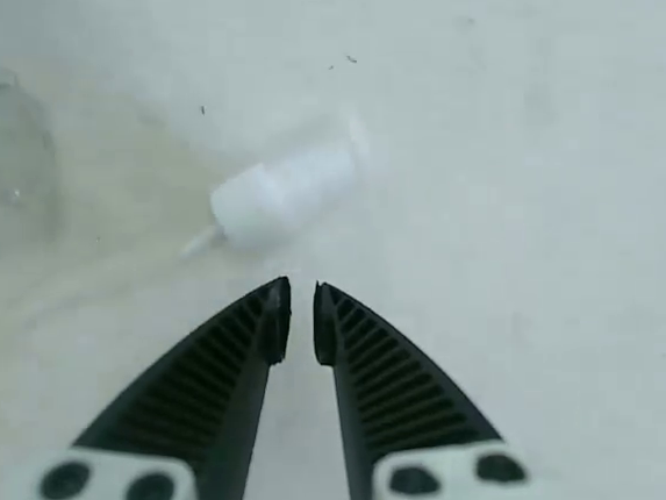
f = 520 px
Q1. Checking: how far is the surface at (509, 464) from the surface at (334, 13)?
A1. 114 millimetres

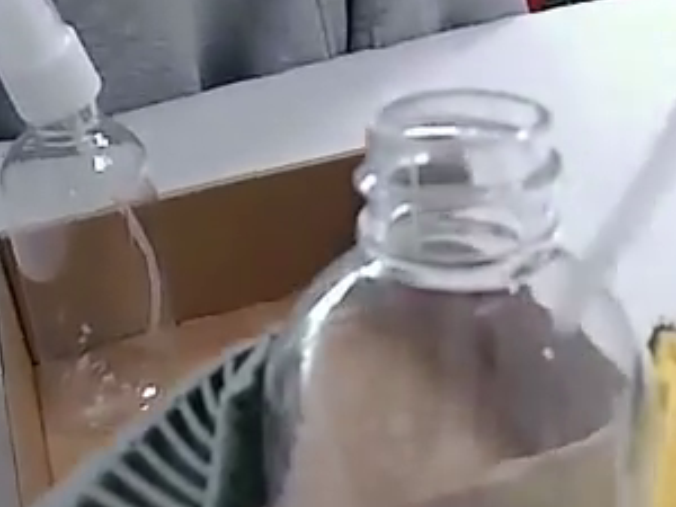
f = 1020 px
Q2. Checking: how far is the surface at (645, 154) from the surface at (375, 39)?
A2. 172 millimetres

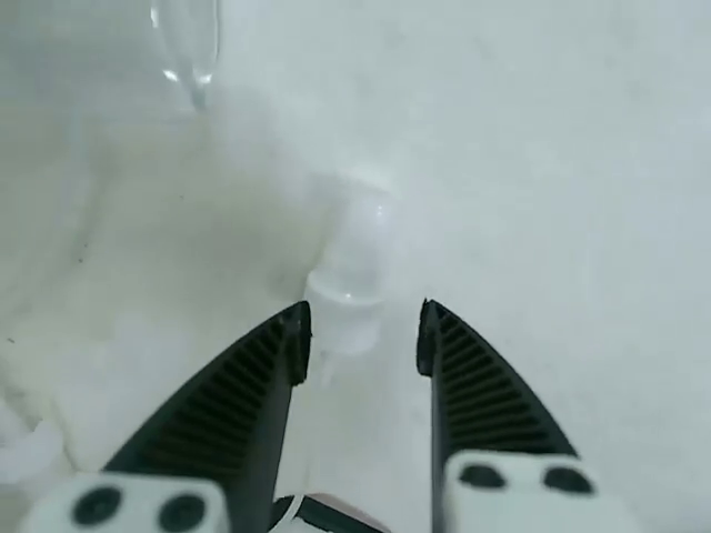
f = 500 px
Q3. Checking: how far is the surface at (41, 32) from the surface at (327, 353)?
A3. 119 millimetres

